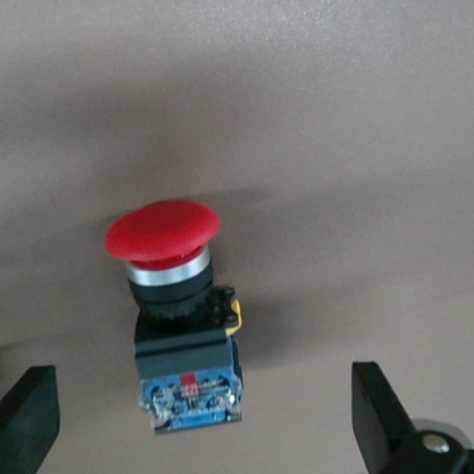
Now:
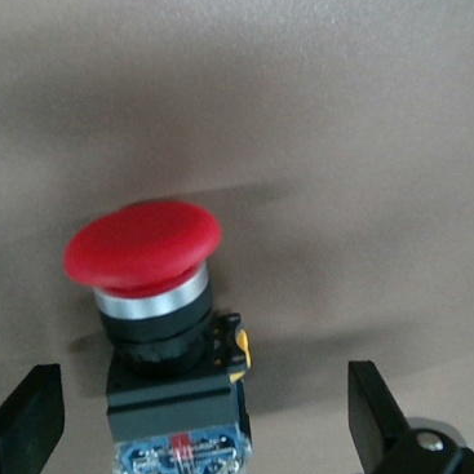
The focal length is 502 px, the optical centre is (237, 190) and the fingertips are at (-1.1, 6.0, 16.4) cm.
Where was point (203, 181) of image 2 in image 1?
[207, 186]
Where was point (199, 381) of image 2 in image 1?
[203, 333]
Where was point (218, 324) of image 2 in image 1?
[218, 296]
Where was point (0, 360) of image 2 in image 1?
[49, 324]
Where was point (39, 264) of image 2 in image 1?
[81, 249]
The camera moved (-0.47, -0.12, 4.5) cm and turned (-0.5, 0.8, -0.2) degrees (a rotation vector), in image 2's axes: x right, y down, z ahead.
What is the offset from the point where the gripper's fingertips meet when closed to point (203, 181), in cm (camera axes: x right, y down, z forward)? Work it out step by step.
Same point in image 1: (207, 186)
Lens distortion: small
With the camera's turn undone = (207, 186) rotated by (0.5, -0.8, 0.2) degrees = (200, 181)
Shift in x = 200 - 203 = -3 px, too small to triangulate
Depth by eye: about 14.4 cm
Right of the camera = (x - centre x) * depth / focal length = (203 - 237) * 14.4 / 502 = -1.0 cm
Down from the camera = (y - centre y) * depth / focal length = (181 - 190) * 14.4 / 502 = -0.3 cm
Offset = (right, down, depth) - fingertips = (-1.0, -0.3, 14.4) - (-1.1, 6.0, 16.4) = (0.1, -6.3, -2.0) cm
Would closing now pinch that exact spot? no
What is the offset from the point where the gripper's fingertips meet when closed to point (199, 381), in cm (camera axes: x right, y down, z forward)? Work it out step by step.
Same point in image 1: (203, 333)
Lens distortion: small
With the camera's turn undone = (203, 333) rotated by (0.5, -0.8, 0.2) degrees = (196, 328)
Shift in y = 328 - 381 = -53 px
Pixels from centre = 328 - 190 = 138 px
Depth = (focal length * move down - pixels from centre * move ahead) / shift = (502 * (-0.12) - 138 * 4.5) / (-53) = (-60.24 - 621) / (-53) = -681.24 / (-53) = 12.9 cm
Right of the camera = (x - centre x) * depth / focal length = (199 - 237) * 12.9 / 502 = -1.0 cm
Down from the camera = (y - centre y) * depth / focal length = (381 - 190) * 12.9 / 502 = 4.9 cm
Offset = (right, down, depth) - fingertips = (-1.0, 4.9, 12.9) - (-1.1, 6.0, 16.4) = (0.1, -1.1, -3.5) cm
Would closing now pinch that exact spot? maybe
